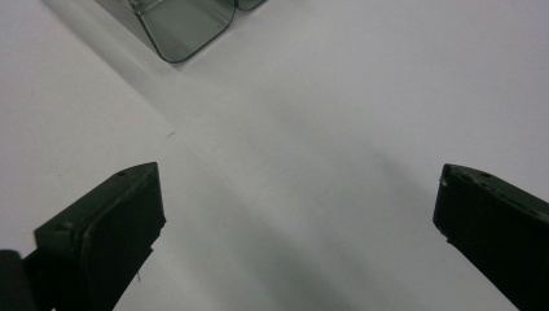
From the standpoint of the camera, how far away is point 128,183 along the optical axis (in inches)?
2.91

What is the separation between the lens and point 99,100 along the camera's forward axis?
17.0 cm

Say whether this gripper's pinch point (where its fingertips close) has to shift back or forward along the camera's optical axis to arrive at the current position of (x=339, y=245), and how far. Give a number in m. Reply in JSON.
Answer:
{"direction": "forward", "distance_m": 0.025}

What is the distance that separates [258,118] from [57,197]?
0.377ft

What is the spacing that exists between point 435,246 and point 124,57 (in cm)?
21.1

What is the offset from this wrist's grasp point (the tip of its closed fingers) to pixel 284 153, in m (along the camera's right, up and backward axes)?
(-0.003, 0.007, -0.043)

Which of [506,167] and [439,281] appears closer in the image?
[439,281]

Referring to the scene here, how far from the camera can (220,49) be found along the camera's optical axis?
0.599 feet

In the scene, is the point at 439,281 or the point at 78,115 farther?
the point at 78,115

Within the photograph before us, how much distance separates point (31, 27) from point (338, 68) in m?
0.210

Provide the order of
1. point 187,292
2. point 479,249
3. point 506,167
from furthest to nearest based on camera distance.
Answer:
point 506,167, point 187,292, point 479,249

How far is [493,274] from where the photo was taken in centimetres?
7.0

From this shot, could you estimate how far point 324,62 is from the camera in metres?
0.178

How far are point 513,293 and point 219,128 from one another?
0.138 m

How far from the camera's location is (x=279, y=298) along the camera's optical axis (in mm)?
129

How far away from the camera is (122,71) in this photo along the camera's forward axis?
0.581 feet

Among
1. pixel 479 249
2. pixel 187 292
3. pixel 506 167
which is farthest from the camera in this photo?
pixel 506 167

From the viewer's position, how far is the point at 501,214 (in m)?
0.068

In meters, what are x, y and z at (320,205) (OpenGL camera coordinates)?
(0.024, -0.026, -0.144)

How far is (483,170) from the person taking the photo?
0.151m

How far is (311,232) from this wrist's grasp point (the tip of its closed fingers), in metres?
0.043

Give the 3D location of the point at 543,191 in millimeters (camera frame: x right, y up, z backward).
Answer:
(140, -19, -146)

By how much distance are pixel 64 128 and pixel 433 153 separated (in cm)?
21.0

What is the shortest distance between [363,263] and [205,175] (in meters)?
0.091

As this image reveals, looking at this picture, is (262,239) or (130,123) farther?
(130,123)

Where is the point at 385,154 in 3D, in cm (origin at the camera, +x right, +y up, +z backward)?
(6.1, 0.0, -15.4)

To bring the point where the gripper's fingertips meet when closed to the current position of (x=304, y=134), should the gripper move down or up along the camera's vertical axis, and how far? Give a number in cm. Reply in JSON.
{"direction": "up", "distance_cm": 1.8}
